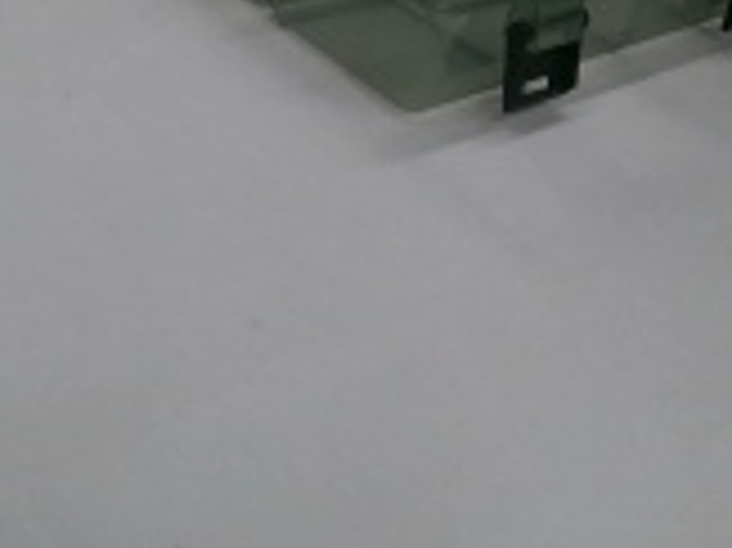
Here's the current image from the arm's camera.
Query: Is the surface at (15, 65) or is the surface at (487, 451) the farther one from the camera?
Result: The surface at (15, 65).
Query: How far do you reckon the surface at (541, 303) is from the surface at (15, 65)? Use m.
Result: 0.144 m
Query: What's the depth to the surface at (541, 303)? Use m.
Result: It's about 0.223 m away.
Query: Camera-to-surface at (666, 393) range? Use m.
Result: Roughly 0.211 m from the viewpoint.
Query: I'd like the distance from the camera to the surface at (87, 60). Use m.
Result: Roughly 0.254 m from the viewpoint.
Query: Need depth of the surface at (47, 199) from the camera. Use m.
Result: That's 0.209 m.
